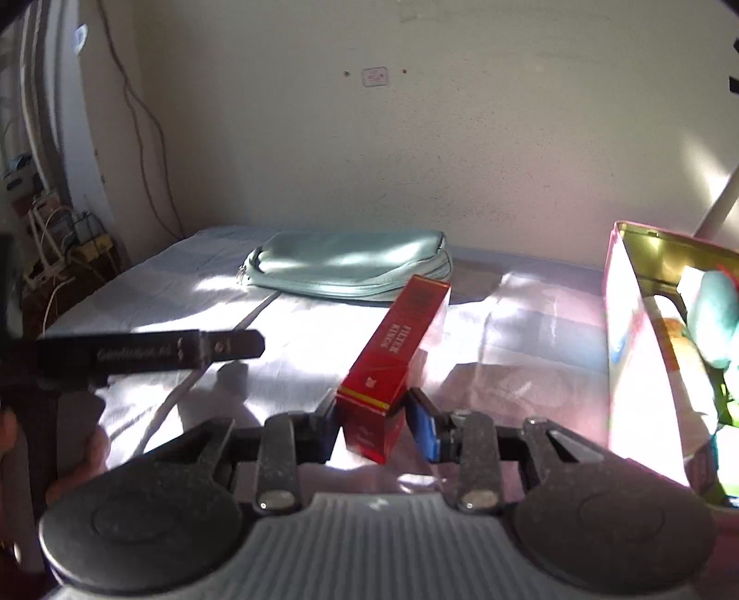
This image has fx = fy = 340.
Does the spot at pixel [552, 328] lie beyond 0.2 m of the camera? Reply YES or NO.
YES
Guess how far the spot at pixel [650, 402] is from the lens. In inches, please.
4.3 in
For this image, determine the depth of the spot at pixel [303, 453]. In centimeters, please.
9.1 cm
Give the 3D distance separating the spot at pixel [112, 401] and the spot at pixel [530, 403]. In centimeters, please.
31.7 cm
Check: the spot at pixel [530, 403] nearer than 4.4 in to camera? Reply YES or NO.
NO
